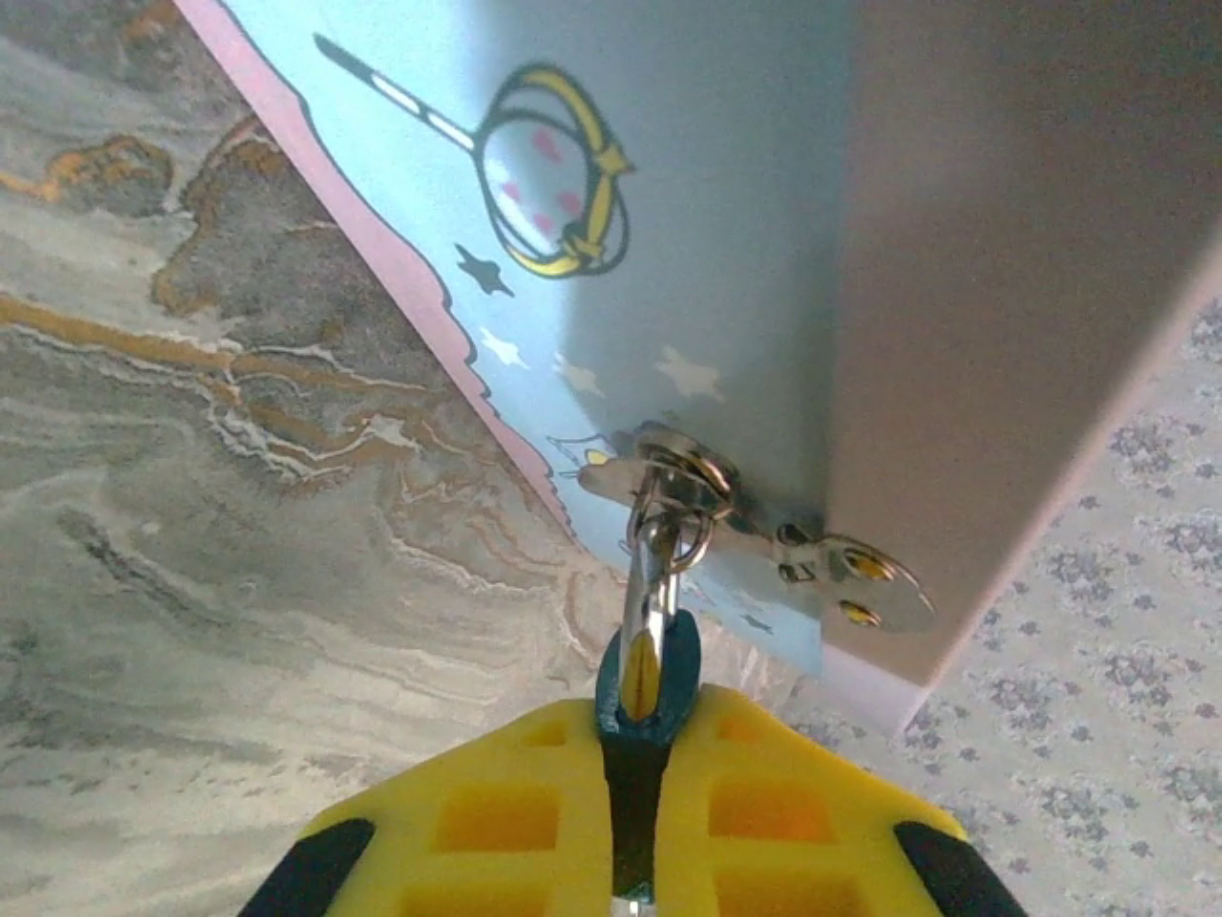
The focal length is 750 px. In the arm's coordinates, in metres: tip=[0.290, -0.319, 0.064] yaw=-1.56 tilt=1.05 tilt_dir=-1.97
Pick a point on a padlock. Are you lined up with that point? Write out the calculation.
Padlock: pixel (640, 684)
Spot straight below the gripper: (362, 578)
Gap right in the image ≈ -0.001 m
Gap up in the image ≈ 0.018 m (measured in the arm's xy plane; from this camera angle, the point appears below the landing spot)
Image right, in the arm's axes = (cos(yaw), sin(yaw)) = (cos(-1.56), sin(-1.56)) = (0.011, -1.000)
Image up, in the arm's axes = (-sin(yaw), cos(yaw)) = (1.000, 0.011)
Move = gap right * image right + gap up * image up = -0.001 * (0.011, -1.000) + 0.018 * (1.000, 0.011) = (0.018, 0.001) m
Goal = tip + move = (0.290, -0.319) + (0.018, 0.001) = (0.308, -0.318) m
Length of the move = sqrt(0.018^2 + 0.001^2) = 0.018 m
Lined up (within 0.02 m)? 0.018 < 0.02, so yes
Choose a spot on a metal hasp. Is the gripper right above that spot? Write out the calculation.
Metal hasp: pixel (841, 568)
Spot straight below the gripper: (362, 578)
Gap right in the image ≈ 0.025 m
Gap up in the image ≈ 0.016 m
Image right, in the arm's axes = (cos(yaw), sin(yaw)) = (cos(-1.56), sin(-1.56)) = (0.011, -1.000)
Image up, in the arm's axes = (-sin(yaw), cos(yaw)) = (1.000, 0.011)
Move = gap right * image right + gap up * image up = 0.025 * (0.011, -1.000) + 0.016 * (1.000, 0.011) = (0.016, -0.025) m
Goal = tip + move = (0.290, -0.319) + (0.016, -0.025) = (0.306, -0.344) m
Length of the move = sqrt(0.016^2 + (-0.025)^2) = 0.030 m
Lined up (within 0.02 m)? 0.030 >= 0.02, so no
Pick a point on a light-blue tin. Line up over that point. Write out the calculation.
Light-blue tin: pixel (650, 211)
Spot straight below the gripper: (362, 578)
Gap right in the image ≈ 0.011 m
Gap up in the image ≈ 0.064 m
Image right, in the arm's axes = (cos(yaw), sin(yaw)) = (cos(-1.56), sin(-1.56)) = (0.011, -1.000)
Image up, in the arm's axes = (-sin(yaw), cos(yaw)) = (1.000, 0.011)
Move = gap right * image right + gap up * image up = 0.011 * (0.011, -1.000) + 0.064 * (1.000, 0.011) = (0.064, -0.010) m
Goal = tip + move = (0.290, -0.319) + (0.064, -0.010) = (0.354, -0.329) m
Length of the move = sqrt(0.064^2 + (-0.010)^2) = 0.065 m
Lined up already (within 0.02 m)? 0.065 >= 0.02, so no
